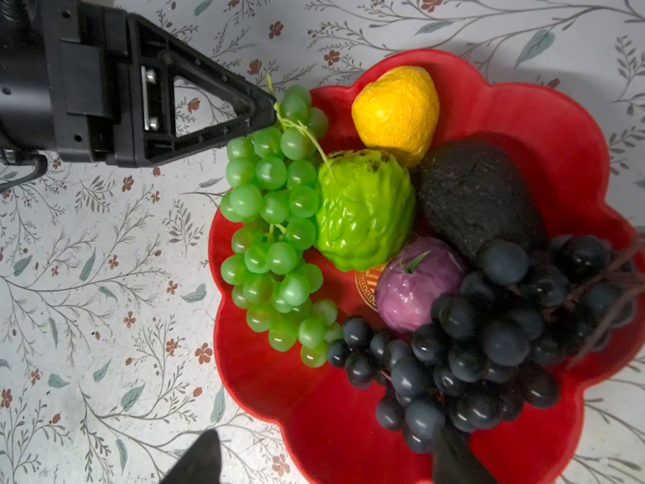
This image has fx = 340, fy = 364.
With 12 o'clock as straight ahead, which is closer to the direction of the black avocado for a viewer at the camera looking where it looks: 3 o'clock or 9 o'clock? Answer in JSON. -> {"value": "3 o'clock"}
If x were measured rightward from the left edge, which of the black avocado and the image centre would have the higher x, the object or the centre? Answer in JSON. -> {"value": "the object"}
